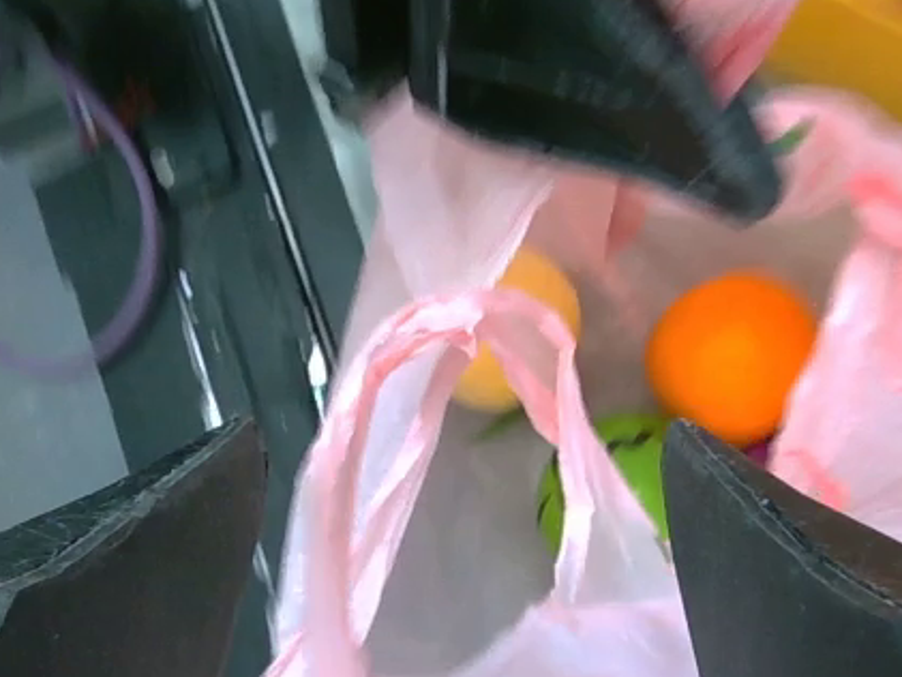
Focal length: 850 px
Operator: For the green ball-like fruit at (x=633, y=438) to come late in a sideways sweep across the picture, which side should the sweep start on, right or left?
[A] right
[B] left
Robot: B
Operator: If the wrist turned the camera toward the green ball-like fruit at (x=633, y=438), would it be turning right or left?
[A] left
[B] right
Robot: B
